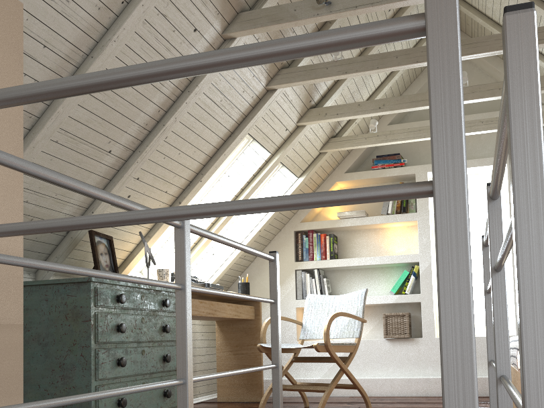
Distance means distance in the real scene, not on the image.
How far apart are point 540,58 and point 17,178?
3641 mm

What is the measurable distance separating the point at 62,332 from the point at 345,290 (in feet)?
9.56

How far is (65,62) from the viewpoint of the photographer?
7.68 feet

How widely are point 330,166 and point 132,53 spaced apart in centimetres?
260

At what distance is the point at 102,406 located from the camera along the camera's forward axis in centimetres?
245

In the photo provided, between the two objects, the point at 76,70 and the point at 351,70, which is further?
the point at 351,70

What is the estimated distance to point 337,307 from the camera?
389 centimetres

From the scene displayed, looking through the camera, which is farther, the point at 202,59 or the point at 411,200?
the point at 411,200

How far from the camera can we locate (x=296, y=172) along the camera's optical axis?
4506 mm

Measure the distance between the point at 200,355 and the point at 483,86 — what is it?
2832 mm

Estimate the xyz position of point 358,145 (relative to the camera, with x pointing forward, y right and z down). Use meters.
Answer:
(4.45, 0.64, -0.42)

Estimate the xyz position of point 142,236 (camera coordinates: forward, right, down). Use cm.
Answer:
(317, -68, 18)

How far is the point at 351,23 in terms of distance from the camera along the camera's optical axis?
3.65 meters

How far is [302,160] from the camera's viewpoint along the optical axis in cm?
443

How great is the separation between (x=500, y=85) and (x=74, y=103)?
245 centimetres

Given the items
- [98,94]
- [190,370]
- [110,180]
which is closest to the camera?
[190,370]

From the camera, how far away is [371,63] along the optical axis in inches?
128

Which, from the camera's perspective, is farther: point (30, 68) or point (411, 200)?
point (411, 200)

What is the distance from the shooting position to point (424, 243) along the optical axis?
183 inches

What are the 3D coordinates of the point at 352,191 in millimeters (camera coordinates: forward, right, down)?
(613, 83, -12)

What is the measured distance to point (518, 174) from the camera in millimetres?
614

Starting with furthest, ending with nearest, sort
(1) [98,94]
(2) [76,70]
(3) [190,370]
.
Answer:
(1) [98,94]
(2) [76,70]
(3) [190,370]

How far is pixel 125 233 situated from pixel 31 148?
1.03 metres
